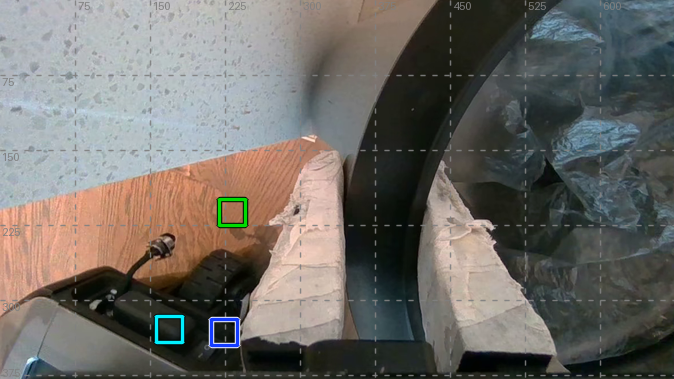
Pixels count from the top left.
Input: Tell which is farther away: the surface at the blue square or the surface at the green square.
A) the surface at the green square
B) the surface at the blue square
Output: A)
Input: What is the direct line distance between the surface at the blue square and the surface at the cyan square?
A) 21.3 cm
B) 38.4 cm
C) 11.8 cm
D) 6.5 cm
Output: D)
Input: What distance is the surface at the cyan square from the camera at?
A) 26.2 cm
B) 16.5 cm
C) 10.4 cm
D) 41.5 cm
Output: D)
